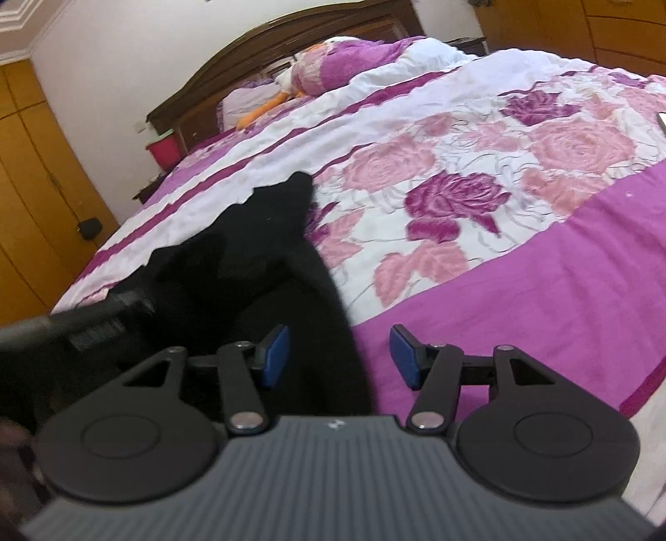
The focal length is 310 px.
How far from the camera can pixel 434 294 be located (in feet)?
0.58

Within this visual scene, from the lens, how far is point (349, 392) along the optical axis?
138mm

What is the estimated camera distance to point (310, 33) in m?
1.72

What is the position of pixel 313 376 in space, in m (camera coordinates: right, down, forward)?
(-0.012, 0.062, 0.152)

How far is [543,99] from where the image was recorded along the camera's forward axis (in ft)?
1.05

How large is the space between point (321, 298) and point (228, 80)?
7.244ft

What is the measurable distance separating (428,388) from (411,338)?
0.137 feet

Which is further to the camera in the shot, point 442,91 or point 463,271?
point 442,91

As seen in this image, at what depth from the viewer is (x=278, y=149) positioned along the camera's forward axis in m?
0.52

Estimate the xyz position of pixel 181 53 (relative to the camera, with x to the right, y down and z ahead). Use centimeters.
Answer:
(-114.6, -150.0, 170.2)

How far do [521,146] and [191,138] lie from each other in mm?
2237

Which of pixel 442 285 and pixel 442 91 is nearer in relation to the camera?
pixel 442 285

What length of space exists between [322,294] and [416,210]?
0.10m

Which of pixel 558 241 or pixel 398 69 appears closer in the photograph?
pixel 558 241

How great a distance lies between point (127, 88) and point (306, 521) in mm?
2777

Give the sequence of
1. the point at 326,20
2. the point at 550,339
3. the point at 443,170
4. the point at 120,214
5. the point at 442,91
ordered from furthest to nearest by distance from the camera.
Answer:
the point at 120,214 > the point at 326,20 > the point at 442,91 > the point at 443,170 > the point at 550,339

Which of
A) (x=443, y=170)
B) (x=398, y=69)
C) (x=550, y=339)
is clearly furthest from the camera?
(x=398, y=69)

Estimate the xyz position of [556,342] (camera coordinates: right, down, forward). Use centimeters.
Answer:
(11.2, 4.3, 12.5)

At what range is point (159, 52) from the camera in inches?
65.38

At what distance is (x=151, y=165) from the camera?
216.7 cm

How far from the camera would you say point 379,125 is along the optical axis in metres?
0.41

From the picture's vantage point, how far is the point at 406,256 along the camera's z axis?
0.21 meters

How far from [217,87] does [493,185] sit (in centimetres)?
222.1
